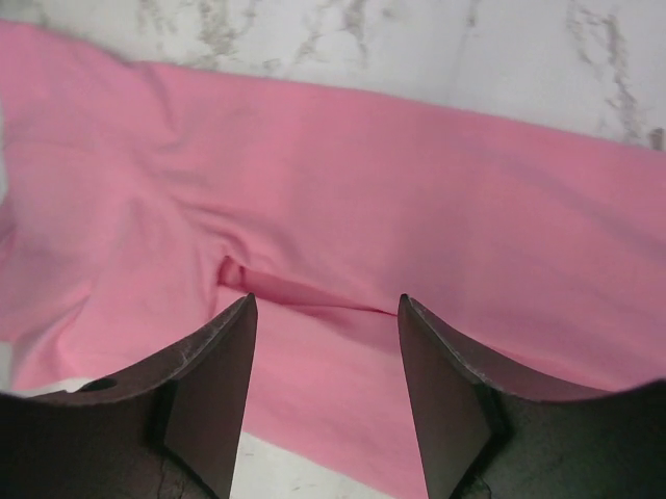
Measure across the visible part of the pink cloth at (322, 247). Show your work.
Actual size ≈ 23.1 cm
Edges: (284, 446), (353, 92)
Apparent size = √((353 − 284)² + (446 − 92)²) = 361 px
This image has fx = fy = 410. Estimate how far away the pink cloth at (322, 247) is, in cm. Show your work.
Distance = focal length × actual size ÷ apparent size = 410 × 23.1 ÷ 361 = 26.2 cm
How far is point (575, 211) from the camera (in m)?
0.222
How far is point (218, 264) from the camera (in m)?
0.271
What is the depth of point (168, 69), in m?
0.294
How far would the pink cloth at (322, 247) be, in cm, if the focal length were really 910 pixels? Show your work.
Distance = focal length × actual size ÷ apparent size = 910 × 23.1 ÷ 361 = 58.2 cm
